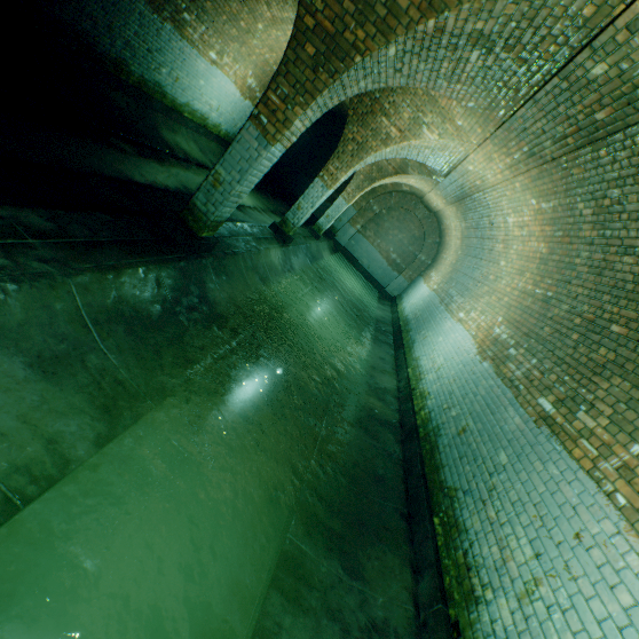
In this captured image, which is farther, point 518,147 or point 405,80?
point 518,147

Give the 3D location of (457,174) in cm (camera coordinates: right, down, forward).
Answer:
(342, -358, 926)

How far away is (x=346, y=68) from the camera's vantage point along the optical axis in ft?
13.9

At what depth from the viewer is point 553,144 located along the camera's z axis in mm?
4731

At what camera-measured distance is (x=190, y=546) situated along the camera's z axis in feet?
8.76

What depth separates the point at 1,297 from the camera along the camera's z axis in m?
2.50

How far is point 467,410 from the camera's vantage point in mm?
5515

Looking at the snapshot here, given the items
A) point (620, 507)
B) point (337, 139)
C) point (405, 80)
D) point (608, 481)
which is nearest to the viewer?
point (620, 507)

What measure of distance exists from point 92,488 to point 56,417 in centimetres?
55

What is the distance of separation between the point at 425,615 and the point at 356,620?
2.24 feet

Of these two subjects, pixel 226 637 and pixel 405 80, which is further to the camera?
pixel 405 80

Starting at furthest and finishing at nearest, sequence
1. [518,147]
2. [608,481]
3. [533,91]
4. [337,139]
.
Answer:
[337,139] → [518,147] → [533,91] → [608,481]

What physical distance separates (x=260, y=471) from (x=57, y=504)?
6.22 ft

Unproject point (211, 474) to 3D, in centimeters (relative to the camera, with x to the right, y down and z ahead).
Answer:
(-99, 142, 329)

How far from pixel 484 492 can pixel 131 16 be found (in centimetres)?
1056

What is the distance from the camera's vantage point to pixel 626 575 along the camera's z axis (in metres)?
2.41

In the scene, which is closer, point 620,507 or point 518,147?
point 620,507

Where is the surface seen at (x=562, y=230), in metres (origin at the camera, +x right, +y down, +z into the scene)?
(3.68, -1.33, 5.64)

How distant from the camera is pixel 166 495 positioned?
9.28ft

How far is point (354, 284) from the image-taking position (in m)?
17.1

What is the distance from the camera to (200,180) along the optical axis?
33.8 ft

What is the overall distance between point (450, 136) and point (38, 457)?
8239 millimetres

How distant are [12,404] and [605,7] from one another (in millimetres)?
5104
